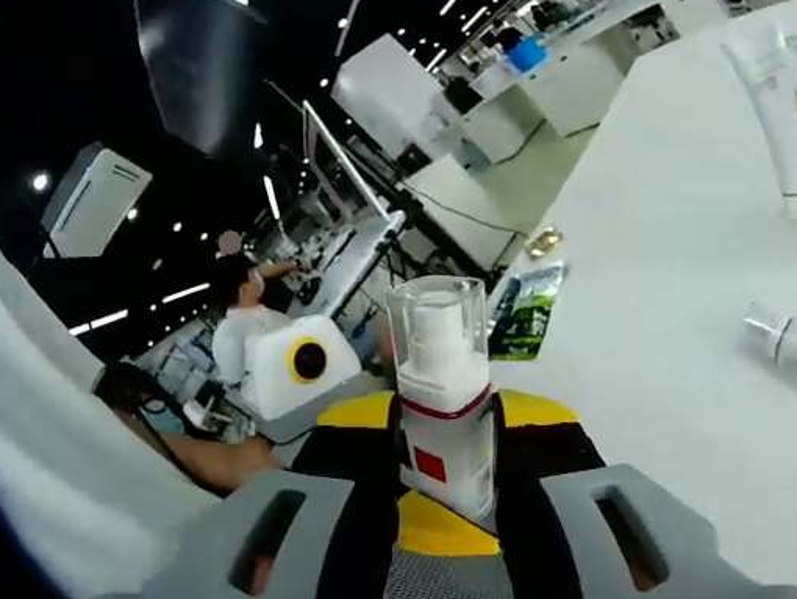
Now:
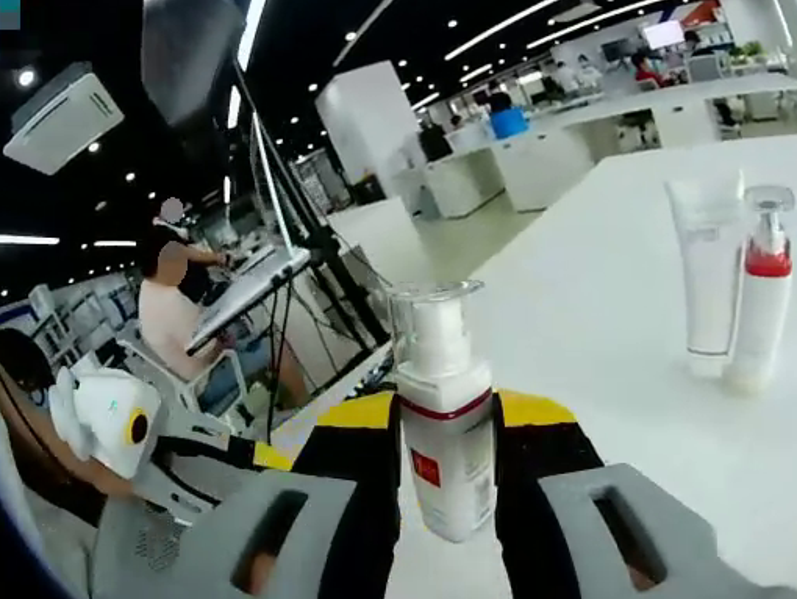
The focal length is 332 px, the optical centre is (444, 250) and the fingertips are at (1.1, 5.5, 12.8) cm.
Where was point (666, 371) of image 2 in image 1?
[767, 221]
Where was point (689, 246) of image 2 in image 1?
[759, 96]
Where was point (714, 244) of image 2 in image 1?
[777, 91]
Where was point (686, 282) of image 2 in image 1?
[765, 130]
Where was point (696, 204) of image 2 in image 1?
[754, 57]
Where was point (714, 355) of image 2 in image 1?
out of view
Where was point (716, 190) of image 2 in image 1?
[764, 43]
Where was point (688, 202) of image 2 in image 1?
[747, 57]
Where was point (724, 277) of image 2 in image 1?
[792, 118]
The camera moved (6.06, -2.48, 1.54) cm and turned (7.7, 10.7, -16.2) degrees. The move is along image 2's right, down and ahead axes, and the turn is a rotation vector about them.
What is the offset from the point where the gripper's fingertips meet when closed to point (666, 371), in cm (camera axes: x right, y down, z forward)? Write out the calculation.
Match in image 1: (767, 221)
Lens distortion: too large to triangulate
Estimated depth ≈ 24.4 cm
Right of the camera ≈ 20.7 cm
Down from the camera ≈ 11.4 cm
From the fingertips = (right, down, depth) − fingertips = (20.7, 11.4, 24.4) − (1.1, 5.5, 12.8) = (19.6, 5.9, 11.6) cm
Between the fingers? no
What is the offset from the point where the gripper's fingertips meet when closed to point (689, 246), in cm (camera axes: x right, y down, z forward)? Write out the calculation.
Match in image 1: (759, 96)
Lens distortion: too large to triangulate
Estimated depth ≈ 18.0 cm
Right of the camera ≈ 16.6 cm
Down from the camera ≈ -0.3 cm
From the fingertips = (right, down, depth) − fingertips = (16.6, -0.3, 18.0) − (1.1, 5.5, 12.8) = (15.5, -5.8, 5.2) cm
Between the fingers? no
